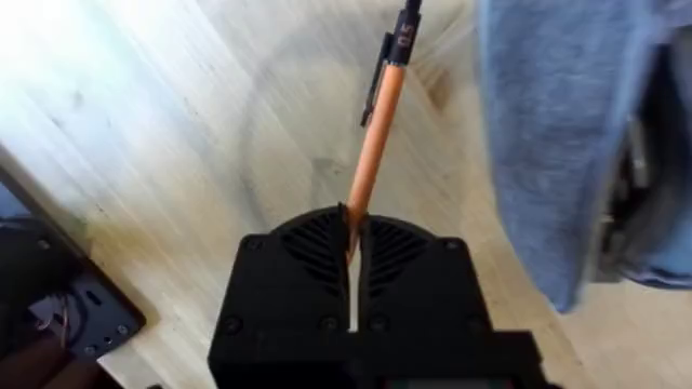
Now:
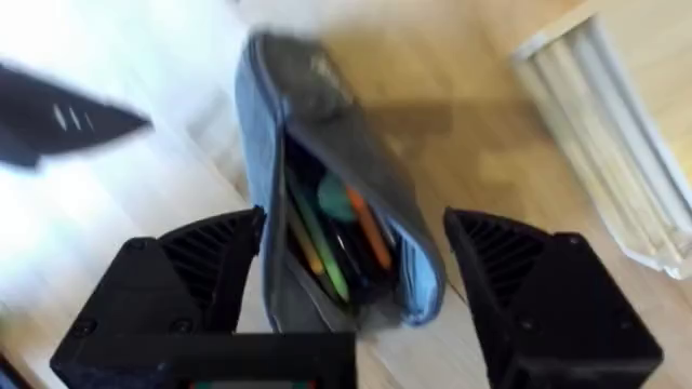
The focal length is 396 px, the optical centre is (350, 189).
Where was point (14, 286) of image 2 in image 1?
[111, 185]
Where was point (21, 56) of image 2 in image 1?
out of view
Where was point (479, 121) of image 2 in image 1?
out of view
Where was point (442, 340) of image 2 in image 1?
[627, 293]
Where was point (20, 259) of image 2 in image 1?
[119, 152]
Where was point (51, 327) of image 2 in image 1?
[156, 238]
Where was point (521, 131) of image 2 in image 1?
out of view
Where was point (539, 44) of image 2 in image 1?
out of view
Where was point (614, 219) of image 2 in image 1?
out of view
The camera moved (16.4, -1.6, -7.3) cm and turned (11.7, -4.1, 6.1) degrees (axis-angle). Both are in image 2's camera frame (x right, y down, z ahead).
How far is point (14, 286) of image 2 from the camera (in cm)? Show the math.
Same point in image 1: (111, 185)
Lens distortion: small
Corrected for the turn = (111, 185) rotated by (-11.7, 4.1, -6.1) degrees = (148, 289)
Parallax in x = 148 - 14 = 134 px
Pixels from centre = 148 - 350 = -202 px
Depth = (focal length · move right - pixels from centre · move ahead) / parallax = (396 · 16.4 - (-202) · (-7.3)) / 134 = (6494.4 - 1474.6) / 134 = 5019.8 / 134 = 37.5 cm
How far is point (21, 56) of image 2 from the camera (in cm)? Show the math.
Same point in image 1: out of view, so can't triangulate
Estimated depth ≈ 34.2 cm
